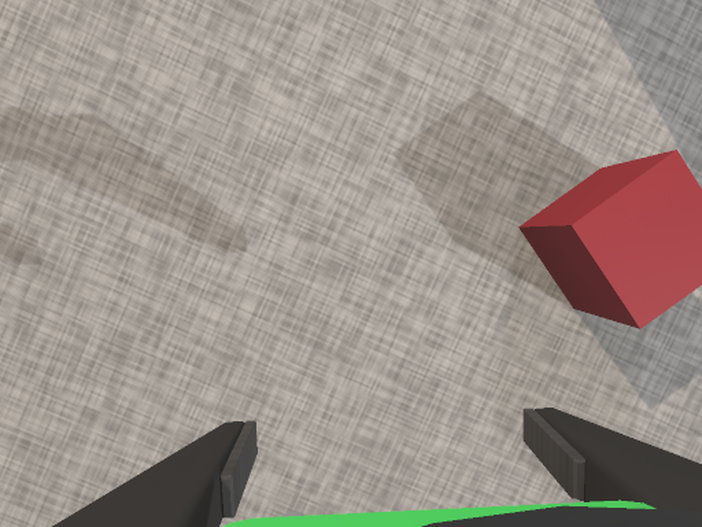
Does the block at column 624, row 239 sit beyond the 0.07 metres mark from the camera? (Y/N)
Y
What's the as-the-crow-flies distance from the point at column 137, row 247 to the block at column 624, row 239?
0.158 metres
Tell me the distance from the viewpoint to the point at column 137, row 247.
0.165 metres
I'm checking: the point at column 252, row 153 further than 0.075 metres from the camera? (Y/N)
Y
Quick one: depth of the point at column 335, row 13?
0.163 metres
Determine the distance from the point at column 469, row 306 to the point at column 252, row 153.
0.096 metres
How far would I have to move to get from the point at column 335, row 13 to the point at column 77, row 492 in a straight line?
0.196 metres
For this image, determine the depth of the point at column 77, row 492.
0.169 metres
